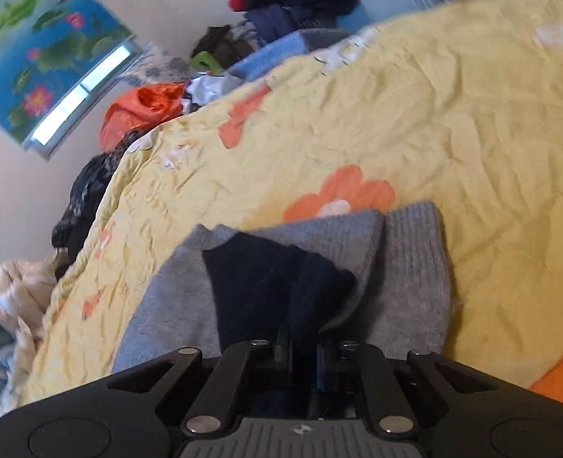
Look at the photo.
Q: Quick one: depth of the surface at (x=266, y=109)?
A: 44.3 centimetres
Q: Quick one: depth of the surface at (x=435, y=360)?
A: 7.8 centimetres
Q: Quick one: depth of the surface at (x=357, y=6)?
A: 125.4 centimetres
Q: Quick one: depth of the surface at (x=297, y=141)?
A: 34.1 centimetres
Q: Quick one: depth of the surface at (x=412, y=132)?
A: 23.3 centimetres
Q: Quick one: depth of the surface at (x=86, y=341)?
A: 41.1 centimetres
